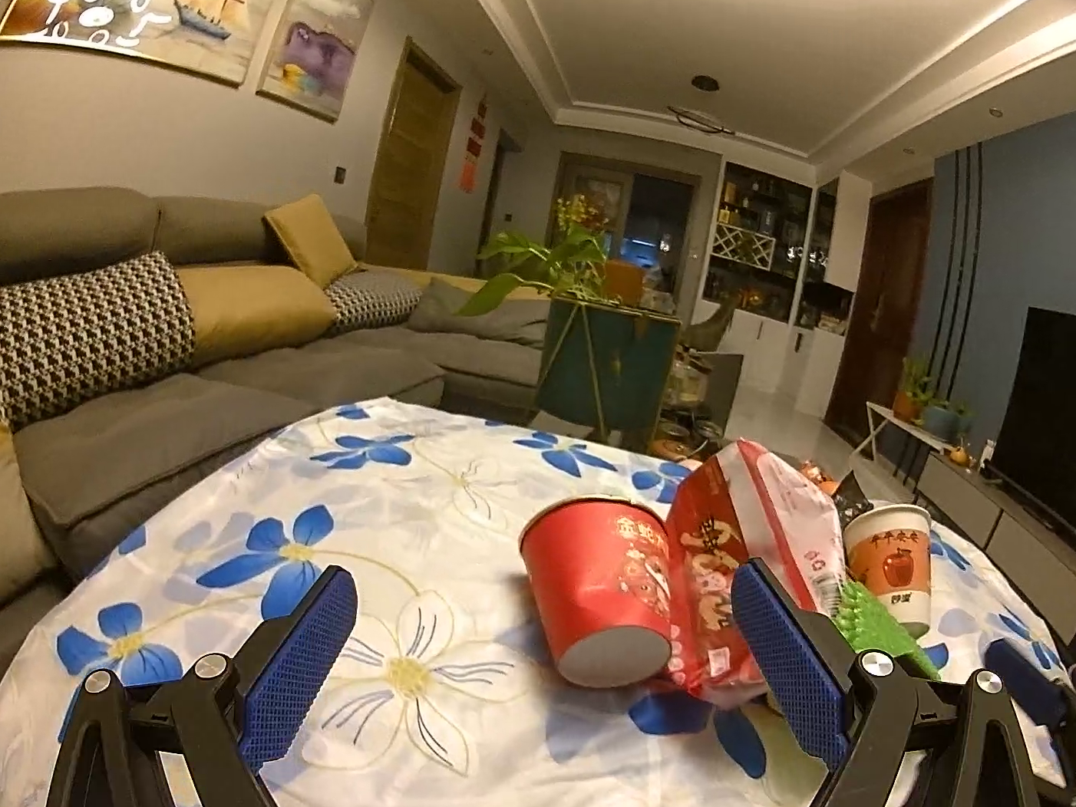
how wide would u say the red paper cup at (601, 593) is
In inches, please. 2.5 in
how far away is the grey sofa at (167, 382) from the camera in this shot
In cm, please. 81.4 cm
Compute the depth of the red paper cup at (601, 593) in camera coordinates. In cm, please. 18.7 cm
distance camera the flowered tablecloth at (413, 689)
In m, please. 0.166 m
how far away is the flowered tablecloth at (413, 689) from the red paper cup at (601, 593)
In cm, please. 8.8 cm
